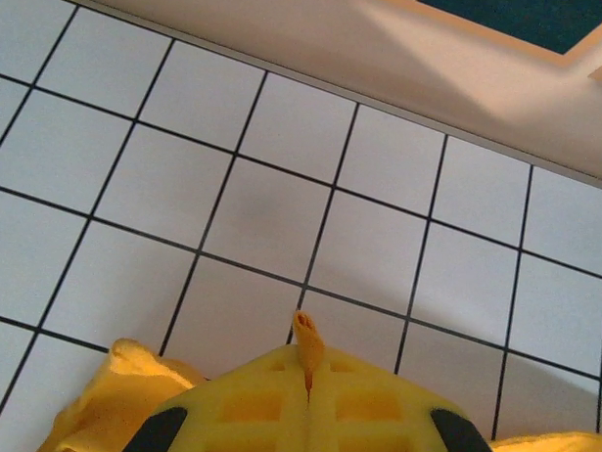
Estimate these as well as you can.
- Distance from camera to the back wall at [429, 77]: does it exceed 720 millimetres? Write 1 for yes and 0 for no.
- 0
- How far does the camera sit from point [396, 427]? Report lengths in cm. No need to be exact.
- 6 centimetres
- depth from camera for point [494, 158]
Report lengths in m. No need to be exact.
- 0.41 metres
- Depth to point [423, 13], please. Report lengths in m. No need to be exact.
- 0.31 metres
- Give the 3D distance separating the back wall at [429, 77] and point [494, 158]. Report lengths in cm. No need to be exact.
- 12 centimetres
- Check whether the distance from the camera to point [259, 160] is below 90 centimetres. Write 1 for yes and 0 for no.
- 1
